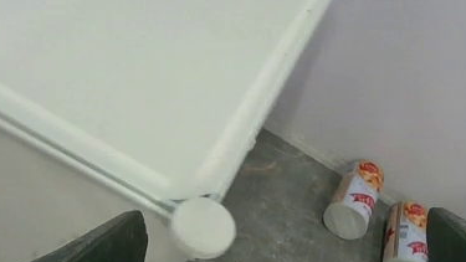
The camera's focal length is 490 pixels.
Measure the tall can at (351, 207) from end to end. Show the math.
Actual size ≈ 13.3 cm
Edge pixels: (338, 235), (374, 162)
Size in the image = √((374 − 338)² + (235 − 162)²) = 81 px
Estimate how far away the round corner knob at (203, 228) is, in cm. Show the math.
Actual size ≈ 3.5 cm
Edge pixels: (170, 228), (235, 228)
Size in the image = 235 − 170 = 65 px
Distance = focal length × actual size / size in the image = 490 × 3.5 / 65 = 26.4 cm
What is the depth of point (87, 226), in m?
0.294
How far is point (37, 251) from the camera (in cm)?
33.4
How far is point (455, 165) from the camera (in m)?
0.768
